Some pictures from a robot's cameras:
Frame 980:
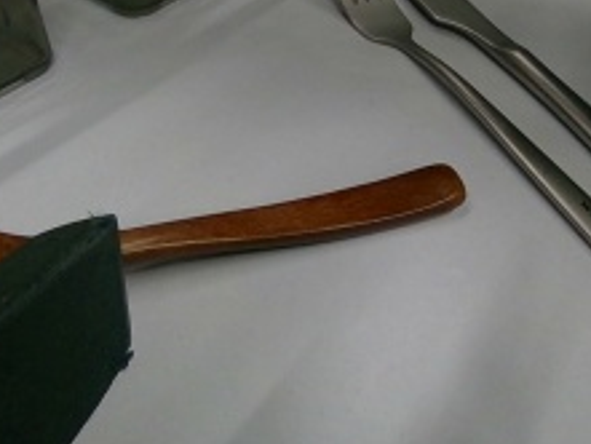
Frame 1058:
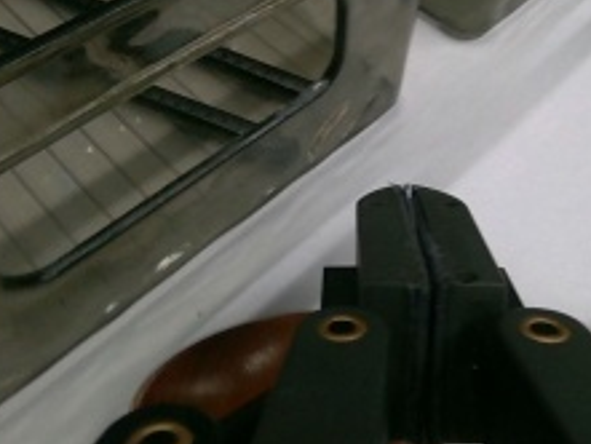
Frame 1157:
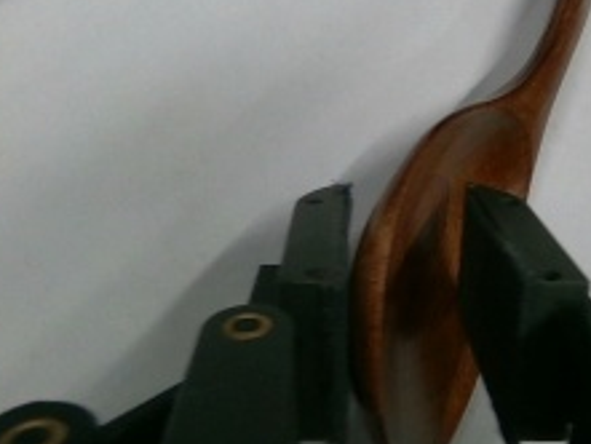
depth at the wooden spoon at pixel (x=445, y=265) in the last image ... 0.095 m
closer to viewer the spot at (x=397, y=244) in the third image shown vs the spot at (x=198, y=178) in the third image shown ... the spot at (x=397, y=244) in the third image shown
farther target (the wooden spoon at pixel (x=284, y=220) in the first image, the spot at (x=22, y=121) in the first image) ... the spot at (x=22, y=121) in the first image
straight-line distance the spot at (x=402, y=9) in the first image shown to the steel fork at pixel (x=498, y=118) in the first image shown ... 0.074 m
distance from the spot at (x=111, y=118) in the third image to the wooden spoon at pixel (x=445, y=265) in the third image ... 0.078 m
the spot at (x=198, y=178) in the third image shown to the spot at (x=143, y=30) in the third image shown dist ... 0.039 m
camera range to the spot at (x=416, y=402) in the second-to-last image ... 0.081 m
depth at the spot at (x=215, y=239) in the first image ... 0.154 m
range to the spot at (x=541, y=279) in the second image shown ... 0.150 m
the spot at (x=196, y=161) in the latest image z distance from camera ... 0.126 m
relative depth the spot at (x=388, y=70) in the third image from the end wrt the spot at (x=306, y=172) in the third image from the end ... 0.032 m
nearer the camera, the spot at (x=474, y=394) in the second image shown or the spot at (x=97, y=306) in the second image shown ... the spot at (x=474, y=394) in the second image shown
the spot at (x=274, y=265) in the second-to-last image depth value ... 0.154 m
